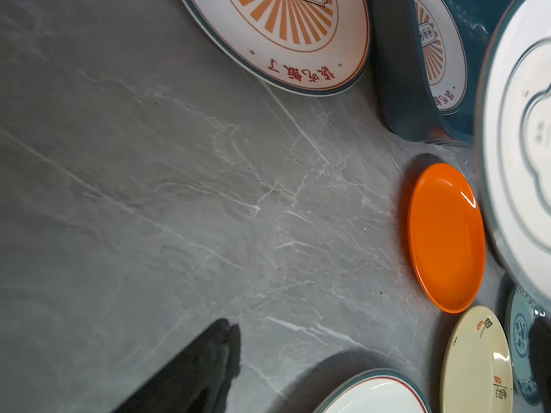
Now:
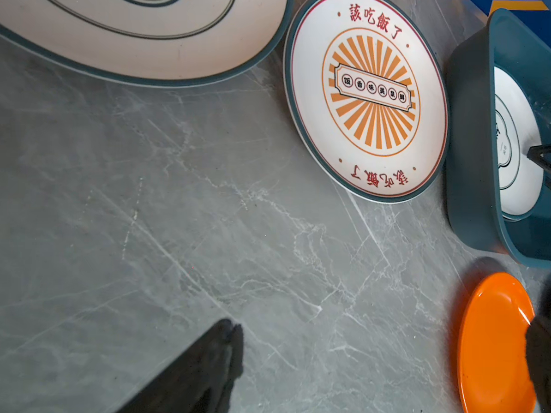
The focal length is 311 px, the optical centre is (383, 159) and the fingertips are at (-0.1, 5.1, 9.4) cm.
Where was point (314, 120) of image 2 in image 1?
[212, 6]
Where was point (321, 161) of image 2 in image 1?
[227, 48]
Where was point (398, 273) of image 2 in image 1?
[339, 170]
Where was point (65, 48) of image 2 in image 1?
out of view
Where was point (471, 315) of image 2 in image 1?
[417, 202]
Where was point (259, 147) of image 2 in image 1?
[145, 37]
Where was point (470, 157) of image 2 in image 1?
[395, 48]
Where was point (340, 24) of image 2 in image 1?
out of view
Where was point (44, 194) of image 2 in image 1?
out of view
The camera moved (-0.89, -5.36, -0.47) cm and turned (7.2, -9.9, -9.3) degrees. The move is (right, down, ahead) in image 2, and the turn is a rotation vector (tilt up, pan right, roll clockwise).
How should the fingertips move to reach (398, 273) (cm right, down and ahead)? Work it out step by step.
Match in image 1: (339, 170)
Lens distortion: small, but non-square pixels can throw off triangulation
Estimated depth: about 27.5 cm
Right of the camera: about 1.3 cm
Down from the camera: about 9.5 cm
From the fingertips = (right, down, depth) - fingertips = (1.3, 9.5, 27.5) - (-0.1, 5.1, 9.4) = (1.4, 4.4, 18.1) cm
Between the fingers? no
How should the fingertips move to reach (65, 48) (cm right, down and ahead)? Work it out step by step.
Match in image 1: out of view, so can't triangulate
Estimated depth: about 15.1 cm
Right of the camera: about -15.5 cm
Down from the camera: about -5.1 cm
From the fingertips = (right, down, depth) - fingertips = (-15.5, -5.1, 15.1) - (-0.1, 5.1, 9.4) = (-15.4, -10.2, 5.7) cm
Between the fingers? no
